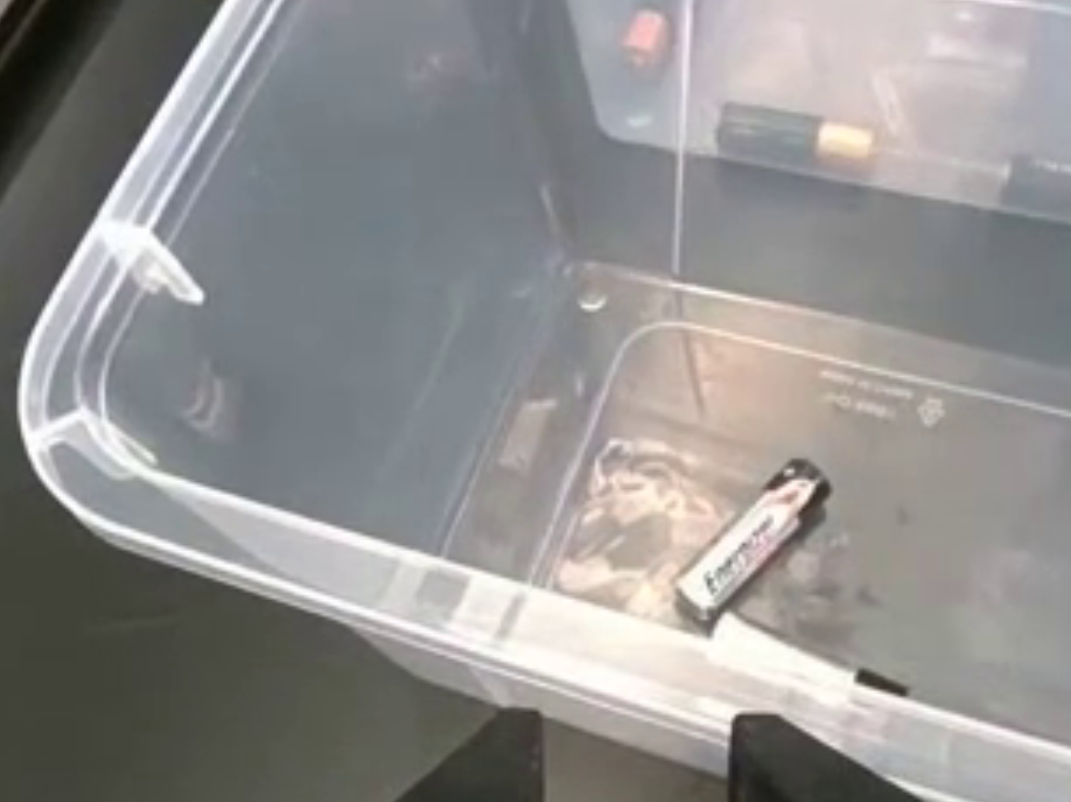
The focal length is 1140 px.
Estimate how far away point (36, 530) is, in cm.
37.8
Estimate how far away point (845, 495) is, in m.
0.334
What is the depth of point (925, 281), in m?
0.337
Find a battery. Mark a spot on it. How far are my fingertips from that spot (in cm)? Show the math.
Where the fingertips would meet: at (641, 774), depth: about 11.0 cm
Battery: at (778, 516), depth: about 32.2 cm
Ahead = object depth - fingertip depth = 32.2 - 11.0 = 21.2 cm
Right of the fingertips: about 5.9 cm
Down from the fingertips: about -3.6 cm
Distance = sqrt(ahead^2 + right^2 + down^2) = sqrt(21.2^2 + 5.9^2 + (-3.6)^2) = 22.3 cm
